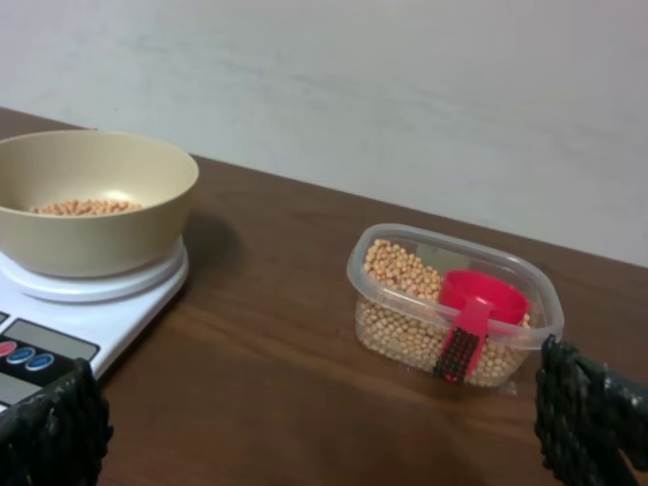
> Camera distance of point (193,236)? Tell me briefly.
The camera sees point (193,236) at a depth of 0.458 metres.
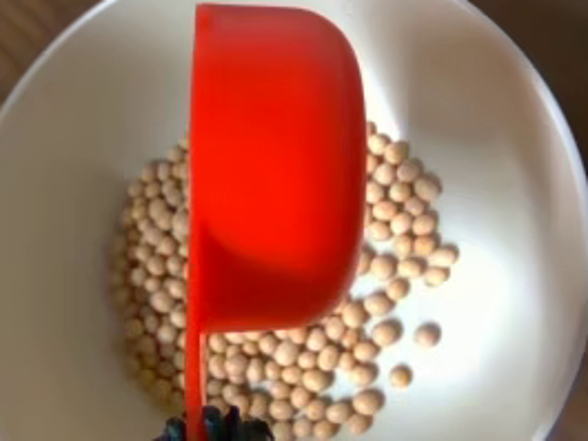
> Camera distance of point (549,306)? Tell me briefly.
The camera sees point (549,306) at a depth of 0.175 metres.
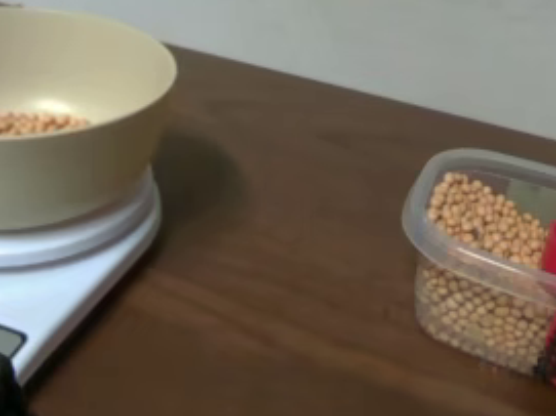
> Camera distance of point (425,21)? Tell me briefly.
The camera sees point (425,21) at a depth of 0.573 metres.
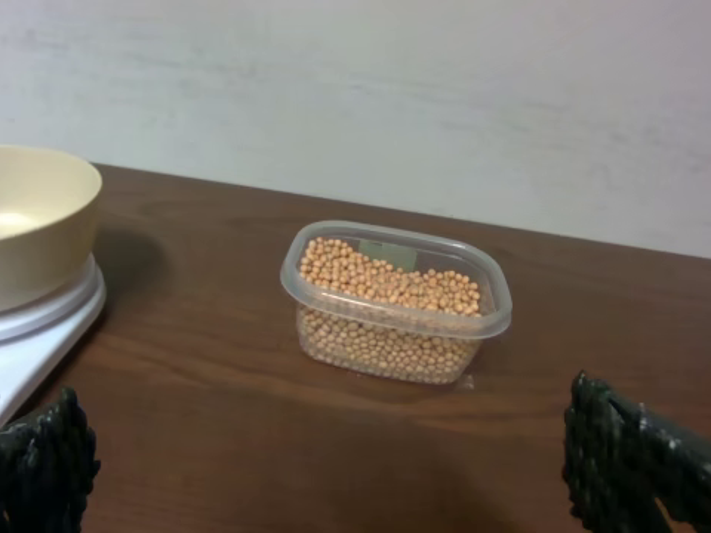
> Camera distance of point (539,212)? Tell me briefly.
The camera sees point (539,212) at a depth of 0.627 metres.
